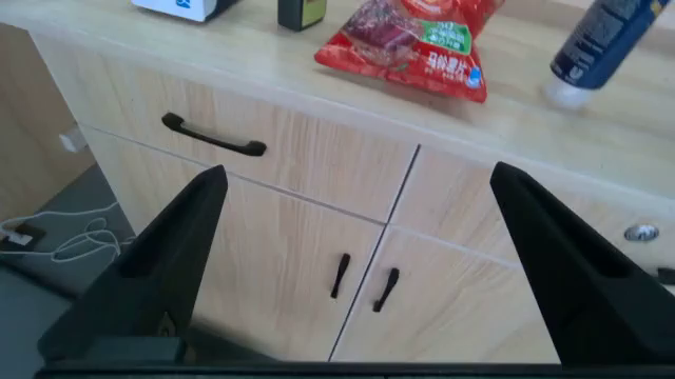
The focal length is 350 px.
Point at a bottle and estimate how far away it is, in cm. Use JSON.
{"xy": [615, 24], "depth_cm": 31.7}
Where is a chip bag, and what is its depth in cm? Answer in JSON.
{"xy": [402, 42], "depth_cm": 33.4}
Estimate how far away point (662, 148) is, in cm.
37.5
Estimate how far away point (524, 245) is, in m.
0.103
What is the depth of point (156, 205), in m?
0.630
